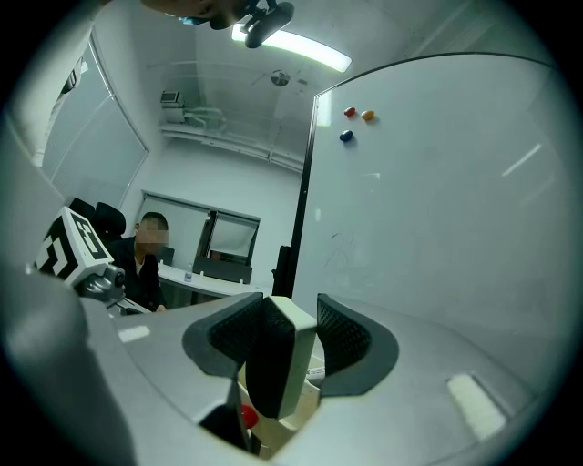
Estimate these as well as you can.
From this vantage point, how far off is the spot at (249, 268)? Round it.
Around 73 in.

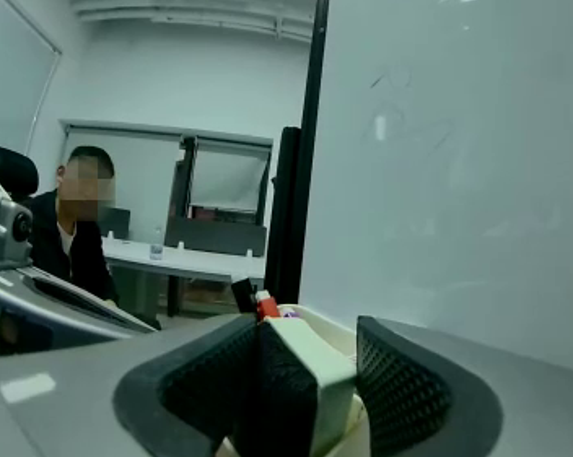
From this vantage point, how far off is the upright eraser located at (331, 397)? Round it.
Around 3 in.

